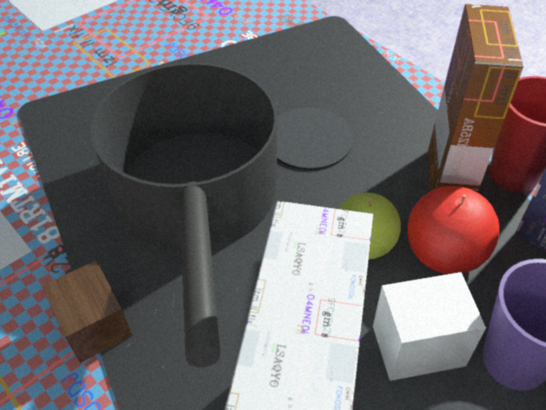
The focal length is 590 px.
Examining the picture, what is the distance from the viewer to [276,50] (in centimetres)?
77.9

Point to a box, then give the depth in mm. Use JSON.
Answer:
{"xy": [474, 96], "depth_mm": 485}

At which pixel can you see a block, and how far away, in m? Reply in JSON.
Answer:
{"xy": [426, 325], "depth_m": 0.441}

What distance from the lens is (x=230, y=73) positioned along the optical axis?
23.69 inches

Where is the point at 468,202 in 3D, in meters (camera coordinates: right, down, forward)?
(0.170, -0.002, 0.507)

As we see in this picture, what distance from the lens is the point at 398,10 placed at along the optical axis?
77.48 inches

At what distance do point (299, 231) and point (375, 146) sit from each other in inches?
13.35

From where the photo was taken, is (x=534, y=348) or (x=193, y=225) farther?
(x=193, y=225)

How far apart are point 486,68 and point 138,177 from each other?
1.184 feet

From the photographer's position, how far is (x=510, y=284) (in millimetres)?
452

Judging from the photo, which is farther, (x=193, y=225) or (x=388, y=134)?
(x=388, y=134)

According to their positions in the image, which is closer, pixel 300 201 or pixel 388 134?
pixel 300 201

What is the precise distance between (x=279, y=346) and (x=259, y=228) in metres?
0.293

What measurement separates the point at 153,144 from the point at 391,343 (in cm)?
34.6

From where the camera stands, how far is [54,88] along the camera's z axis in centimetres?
73.7

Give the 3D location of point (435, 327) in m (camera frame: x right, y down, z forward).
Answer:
(0.122, 0.092, 0.440)

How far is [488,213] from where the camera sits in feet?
1.662

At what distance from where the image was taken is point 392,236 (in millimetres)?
528

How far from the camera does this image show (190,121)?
25.98 inches
